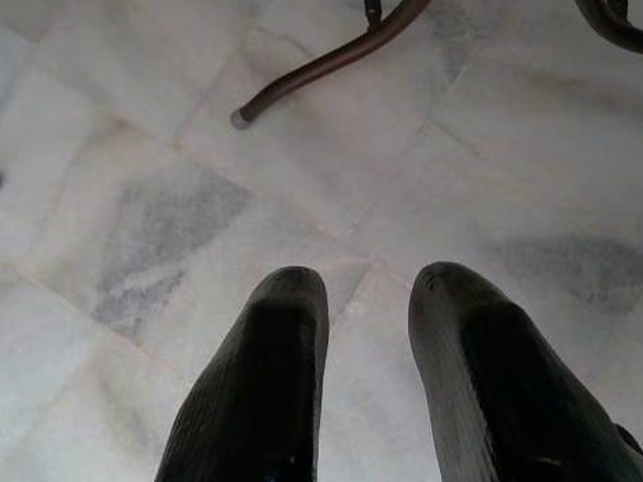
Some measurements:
Let me know the depth of the spot at pixel column 547, row 256. 650 millimeters
How far is the spot at pixel column 213, row 63 from where the picture was taken? 776 millimeters
Judging by depth only, is the spot at pixel column 577, row 265 nearer to the viewer than the spot at pixel column 195, row 164? Write 1 for yes and 0 for no. 1
How far into the scene is the spot at pixel column 25, row 213, counting from the camera? 782 millimeters
Camera distance of the spot at pixel column 318, row 257? 692 millimeters
Work out how far the spot at pixel column 318, row 257 is from the spot at pixel column 577, row 265. 308 millimeters
What depth does the camera see the spot at pixel column 118, row 192 at? 759 millimeters
